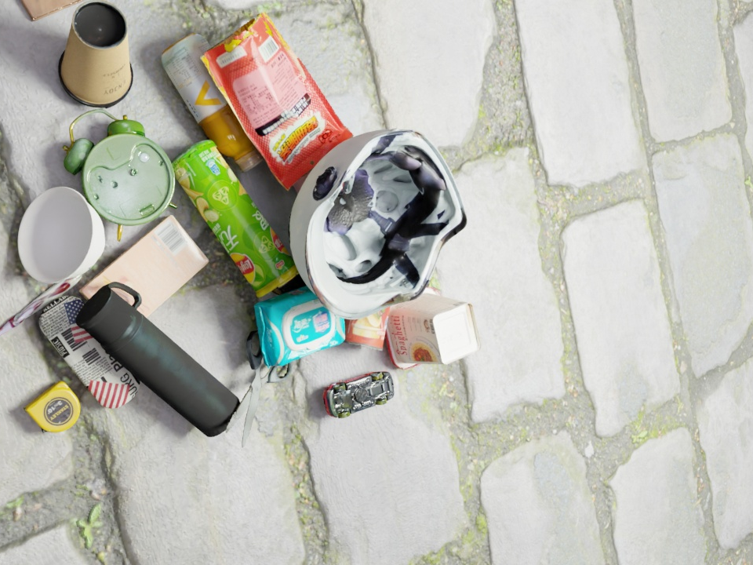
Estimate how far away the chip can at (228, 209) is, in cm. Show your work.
Edges: (187, 148), (282, 286)
Actual span parallel to the image plane ≈ 22.5 cm
Span in pixels = √((282 - 187)² + (286 - 148)²) = 168 px
Focal length ≈ 720 px
Distance = focal length × actual span / span in pixels = 720 × 22.5 / 168 = 96.4 cm
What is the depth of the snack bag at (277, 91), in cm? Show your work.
Edges: (229, 36), (317, 163)
Actual span parallel to the image plane ≈ 20.5 cm
Span in pixels = √((317 - 229)² + (163 - 36)²) = 155 px
Distance = focal length × actual span / span in pixels = 720 × 20.5 / 155 = 95.2 cm
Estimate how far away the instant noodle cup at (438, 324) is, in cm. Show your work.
Edges: (386, 328), (476, 328)
Actual span parallel to the image plane ≈ 13.8 cm
Span in pixels = 476 - 386 = 90 px
Distance = focal length × actual span / span in pixels = 720 × 13.8 / 90 = 110.4 cm
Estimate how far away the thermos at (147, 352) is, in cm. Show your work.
Edges: (87, 300), (227, 426)
Actual span parallel to the image plane ≈ 24.4 cm
Span in pixels = √((227 - 87)² + (426 - 300)²) = 188 px
Distance = focal length × actual span / span in pixels = 720 × 24.4 / 188 = 93.4 cm
